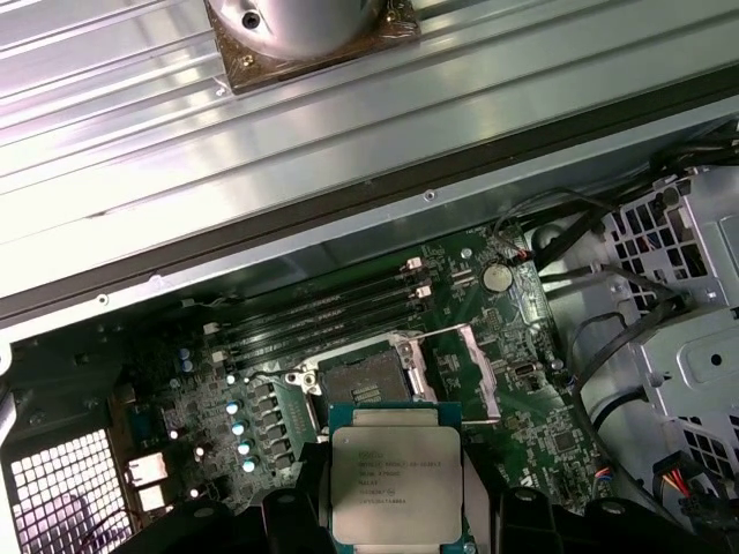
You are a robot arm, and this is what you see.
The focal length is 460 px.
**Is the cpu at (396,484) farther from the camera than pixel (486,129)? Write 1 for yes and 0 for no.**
0

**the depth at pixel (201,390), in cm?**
Close to 32.5 centimeters.

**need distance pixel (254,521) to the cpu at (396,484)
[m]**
Roughly 0.058 meters.

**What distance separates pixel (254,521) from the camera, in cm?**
The depth is 10.1 centimeters.

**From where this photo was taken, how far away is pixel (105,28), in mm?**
It's about 376 millimeters away.

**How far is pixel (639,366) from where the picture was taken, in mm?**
Somewhere near 251 millimeters.

